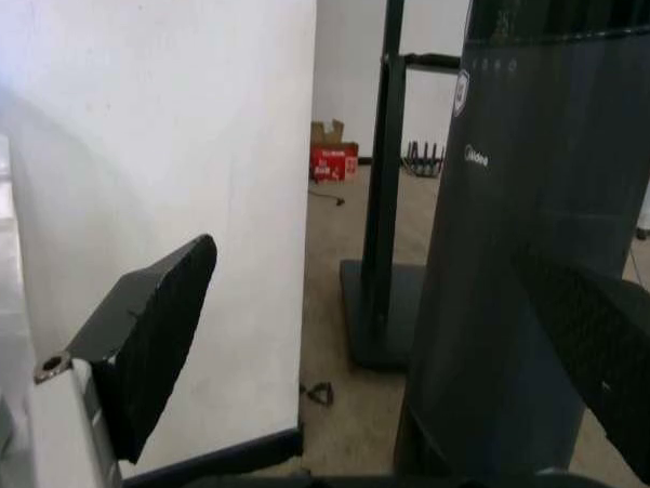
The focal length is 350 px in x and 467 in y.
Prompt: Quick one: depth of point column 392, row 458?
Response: 699 mm

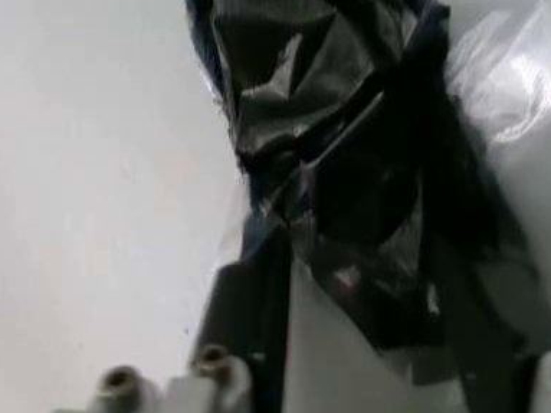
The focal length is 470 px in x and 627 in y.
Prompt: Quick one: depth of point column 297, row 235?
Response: 125 mm

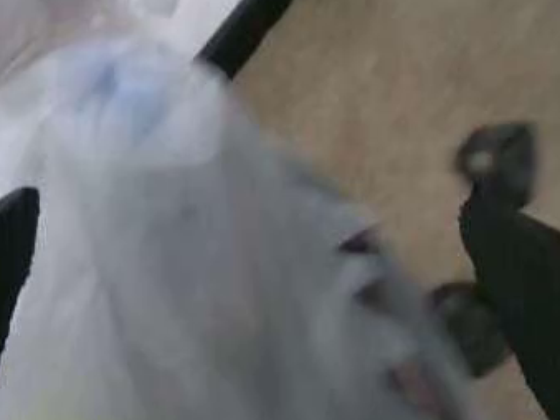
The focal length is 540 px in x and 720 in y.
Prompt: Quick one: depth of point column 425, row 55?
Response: 533 mm

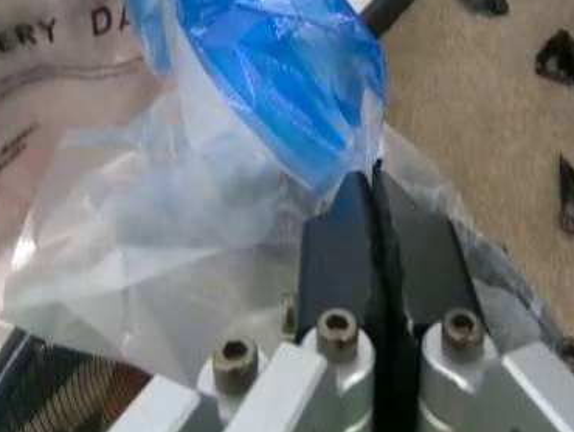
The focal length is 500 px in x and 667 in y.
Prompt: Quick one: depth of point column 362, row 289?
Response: 100 mm

